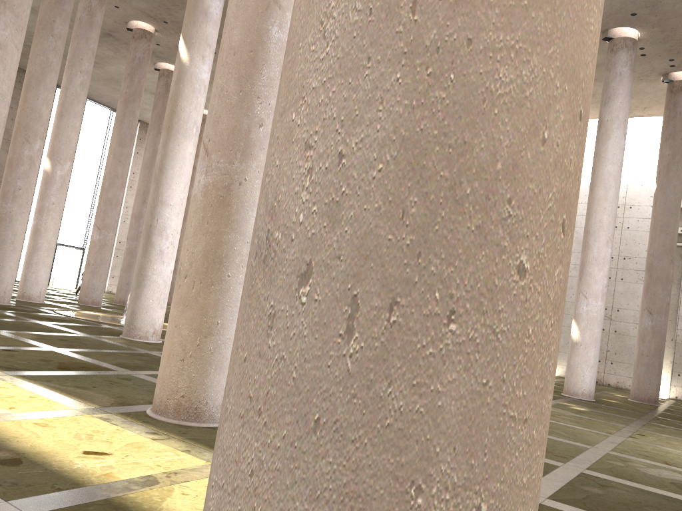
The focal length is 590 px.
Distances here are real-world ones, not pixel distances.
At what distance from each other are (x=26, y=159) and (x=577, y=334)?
1578cm

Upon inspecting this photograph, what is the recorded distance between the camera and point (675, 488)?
6.61 metres

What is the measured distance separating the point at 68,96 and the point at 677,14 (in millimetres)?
17925

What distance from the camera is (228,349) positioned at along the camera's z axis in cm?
603

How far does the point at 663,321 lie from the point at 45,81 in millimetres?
19353

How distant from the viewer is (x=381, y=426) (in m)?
1.11

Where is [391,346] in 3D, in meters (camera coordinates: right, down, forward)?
(0.10, 0.17, 1.13)

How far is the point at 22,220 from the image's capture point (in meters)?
16.1

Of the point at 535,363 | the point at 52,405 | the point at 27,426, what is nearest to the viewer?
the point at 535,363

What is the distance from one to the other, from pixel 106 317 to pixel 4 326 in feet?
20.2

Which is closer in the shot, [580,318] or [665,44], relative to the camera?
[580,318]

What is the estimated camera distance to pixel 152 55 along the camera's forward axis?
2477 centimetres

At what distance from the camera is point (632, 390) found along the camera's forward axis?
1832 centimetres

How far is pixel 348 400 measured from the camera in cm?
113

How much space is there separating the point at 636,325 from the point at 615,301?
1201 millimetres

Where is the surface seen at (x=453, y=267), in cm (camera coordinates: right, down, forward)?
(22, 2, 114)

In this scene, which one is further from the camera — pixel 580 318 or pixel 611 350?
pixel 611 350

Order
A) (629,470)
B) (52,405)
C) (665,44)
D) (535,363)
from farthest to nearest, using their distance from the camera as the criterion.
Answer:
1. (665,44)
2. (629,470)
3. (52,405)
4. (535,363)

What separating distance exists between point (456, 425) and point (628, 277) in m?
25.1

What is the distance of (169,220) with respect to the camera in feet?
41.9

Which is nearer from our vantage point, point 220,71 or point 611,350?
point 220,71

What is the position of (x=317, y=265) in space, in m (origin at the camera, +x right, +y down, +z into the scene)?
(-0.05, 0.02, 1.20)

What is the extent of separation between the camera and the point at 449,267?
3.75 ft
